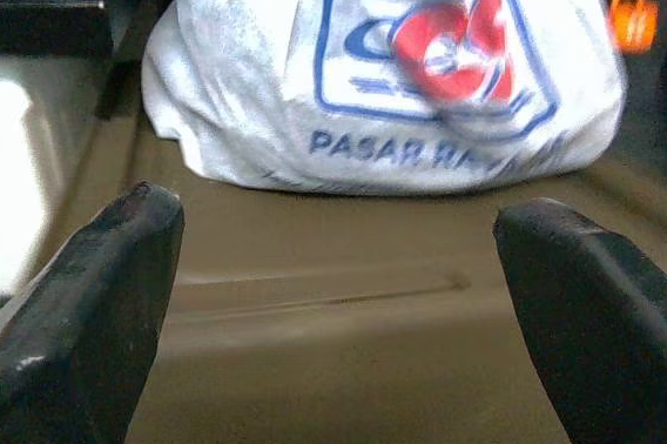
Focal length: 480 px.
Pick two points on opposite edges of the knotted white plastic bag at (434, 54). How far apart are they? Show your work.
Actual size ≈ 34.9 cm
Edge pixels: (143, 54), (619, 54)
Size in pixels = 619 - 143 = 476 px
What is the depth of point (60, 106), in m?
0.335
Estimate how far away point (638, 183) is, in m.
0.329
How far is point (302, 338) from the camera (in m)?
0.195
